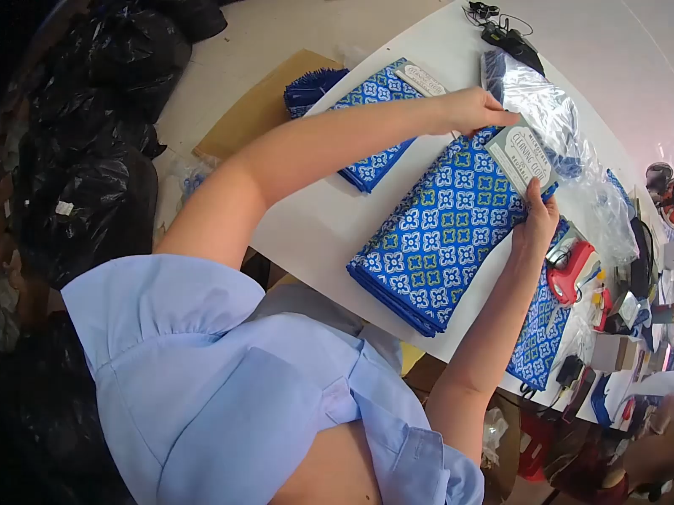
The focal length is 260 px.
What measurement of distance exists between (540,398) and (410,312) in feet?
1.505

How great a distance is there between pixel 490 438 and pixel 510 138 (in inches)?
37.62

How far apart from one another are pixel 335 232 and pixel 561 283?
0.425 m

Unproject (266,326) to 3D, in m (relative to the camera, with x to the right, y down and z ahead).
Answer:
(-0.060, 0.062, 0.206)

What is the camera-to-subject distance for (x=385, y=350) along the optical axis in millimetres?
499

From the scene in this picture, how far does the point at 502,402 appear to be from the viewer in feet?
2.442

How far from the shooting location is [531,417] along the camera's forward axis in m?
0.978

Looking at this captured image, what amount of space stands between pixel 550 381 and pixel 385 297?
1.657 ft

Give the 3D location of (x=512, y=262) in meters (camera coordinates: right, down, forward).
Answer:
(0.232, 0.015, 0.288)

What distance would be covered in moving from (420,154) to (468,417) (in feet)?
1.378

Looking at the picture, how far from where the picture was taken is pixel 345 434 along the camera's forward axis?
0.175m

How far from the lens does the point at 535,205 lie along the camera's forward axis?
26.5cm

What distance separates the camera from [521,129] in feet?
0.787

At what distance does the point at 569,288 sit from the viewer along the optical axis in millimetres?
335

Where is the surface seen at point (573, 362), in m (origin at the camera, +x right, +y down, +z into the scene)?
(0.536, 0.268, 0.372)

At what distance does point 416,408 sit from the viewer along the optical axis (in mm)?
235

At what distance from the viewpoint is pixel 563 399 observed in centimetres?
37.5

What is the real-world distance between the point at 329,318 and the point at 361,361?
20.3 centimetres
